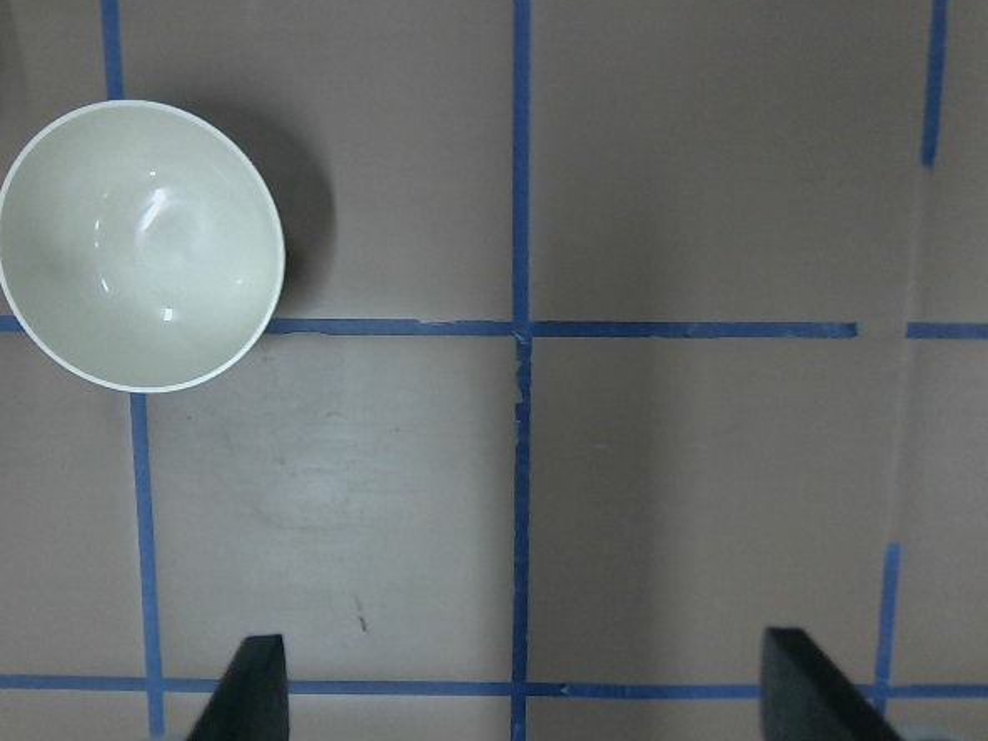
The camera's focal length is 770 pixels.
Camera-to-bowl at <141, 232> range?
(A) 18.3 in (B) 10.3 in
=> (A) 18.3 in
Point the gripper at the bowl at <141, 232>: going by the camera picture, up or down?
(A) down (B) up
=> (B) up
Side offset from my fingertips to the bowl at <141, 232>?
(A) 8.1 in left (B) 8.1 in right
=> (A) 8.1 in left
